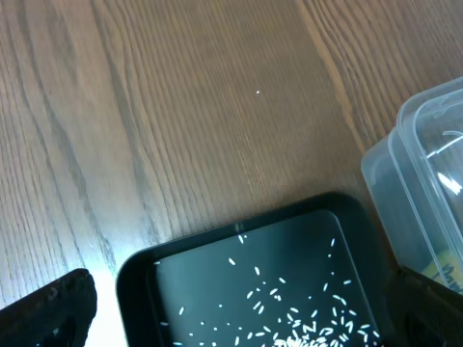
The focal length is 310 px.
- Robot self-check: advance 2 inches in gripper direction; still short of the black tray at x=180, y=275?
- yes
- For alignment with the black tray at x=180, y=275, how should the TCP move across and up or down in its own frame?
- left: 1.8 inches, down: 4.5 inches
